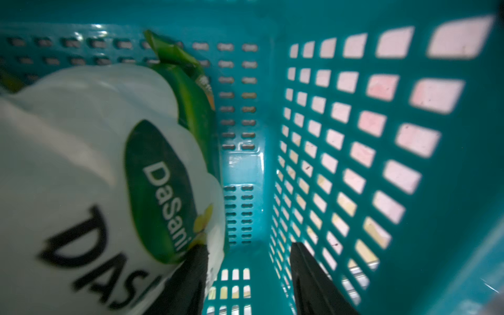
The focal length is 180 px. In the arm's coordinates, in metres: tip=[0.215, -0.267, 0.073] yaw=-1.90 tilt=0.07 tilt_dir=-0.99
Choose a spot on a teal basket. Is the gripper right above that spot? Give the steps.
Teal basket: at (245, 166)
Spot straight below the gripper: (245, 165)
Error right in the picture ≈ 0.001 m
Error up in the picture ≈ -0.001 m
Picture right, in the arm's axes = (cos(yaw), sin(yaw)) = (cos(-1.90), sin(-1.90)) = (-0.323, -0.946)
Picture up, in the arm's axes = (-sin(yaw), cos(yaw)) = (0.946, -0.323)
Move = error right × picture right + error up × picture up = 0.001 × (-0.323, -0.946) + (-0.001) × (0.946, -0.323) = (-0.001, -0.001) m
Target = tip + move = (0.215, -0.267) + (-0.001, -0.001) = (0.214, -0.268) m
Length of the move = √((-0.001)² + (-0.001)²) = 0.001 m
Lined up (within 0.02 m)? 0.001 < 0.02, so yes
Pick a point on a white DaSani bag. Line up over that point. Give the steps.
White DaSani bag: at (82, 164)
Spot straight below the gripper: (245, 165)
Error right in the picture ≈ -0.049 m
Error up in the picture ≈ 0.062 m
Picture right, in the arm's axes = (cos(yaw), sin(yaw)) = (cos(-1.90), sin(-1.90)) = (-0.323, -0.946)
Picture up, in the arm's axes = (-sin(yaw), cos(yaw)) = (0.946, -0.323)
Move = error right × picture right + error up × picture up = -0.049 × (-0.323, -0.946) + 0.062 × (0.946, -0.323) = (0.074, 0.026) m
Target = tip + move = (0.215, -0.267) + (0.074, 0.026) = (0.289, -0.241) m
Length of the move = √(0.074² + 0.026²) = 0.078 m
Lined up before moving (within 0.02 m)? 0.078 ≥ 0.02, so no
